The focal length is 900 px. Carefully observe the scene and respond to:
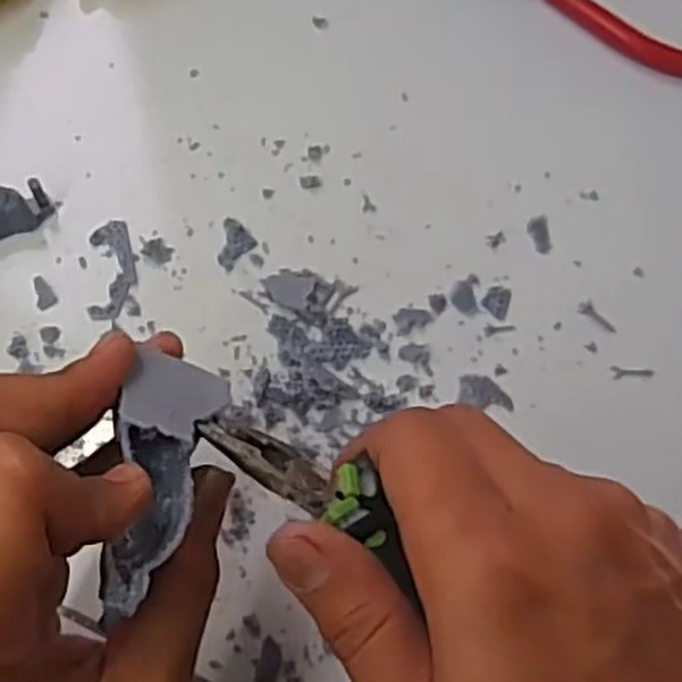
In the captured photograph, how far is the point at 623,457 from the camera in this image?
326mm

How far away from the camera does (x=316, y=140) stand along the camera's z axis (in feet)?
1.216

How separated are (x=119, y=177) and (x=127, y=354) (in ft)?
0.464

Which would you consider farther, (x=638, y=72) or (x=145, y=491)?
(x=638, y=72)

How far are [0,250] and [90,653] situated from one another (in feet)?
0.610

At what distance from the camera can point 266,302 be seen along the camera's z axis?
0.342 metres

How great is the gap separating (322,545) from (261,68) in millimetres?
232

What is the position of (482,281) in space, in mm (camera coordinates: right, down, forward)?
(53, -22, 350)

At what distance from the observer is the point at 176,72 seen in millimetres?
379

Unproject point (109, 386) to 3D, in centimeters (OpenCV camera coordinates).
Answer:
(-6.2, 1.2, 23.3)

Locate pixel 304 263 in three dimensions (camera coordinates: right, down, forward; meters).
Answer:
(-0.015, -0.029, 0.349)

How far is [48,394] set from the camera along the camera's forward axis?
222 mm

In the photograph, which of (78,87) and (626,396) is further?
(78,87)

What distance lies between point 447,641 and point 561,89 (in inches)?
10.05

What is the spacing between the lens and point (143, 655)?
214mm

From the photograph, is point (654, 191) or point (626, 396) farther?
point (654, 191)

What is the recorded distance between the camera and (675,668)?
0.676 ft

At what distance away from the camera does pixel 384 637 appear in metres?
0.216

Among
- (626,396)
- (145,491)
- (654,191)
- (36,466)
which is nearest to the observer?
(36,466)

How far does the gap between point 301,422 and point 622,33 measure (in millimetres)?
214

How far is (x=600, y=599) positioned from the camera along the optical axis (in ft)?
0.667

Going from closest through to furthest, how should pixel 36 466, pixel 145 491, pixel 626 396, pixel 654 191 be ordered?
pixel 36 466, pixel 145 491, pixel 626 396, pixel 654 191

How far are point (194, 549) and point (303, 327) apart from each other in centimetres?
12.5
